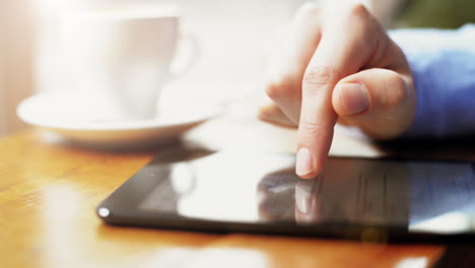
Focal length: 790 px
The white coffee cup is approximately 3.6 inches in width.
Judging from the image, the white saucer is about 6.0 inches long.
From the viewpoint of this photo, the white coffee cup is 23.3 inches away.
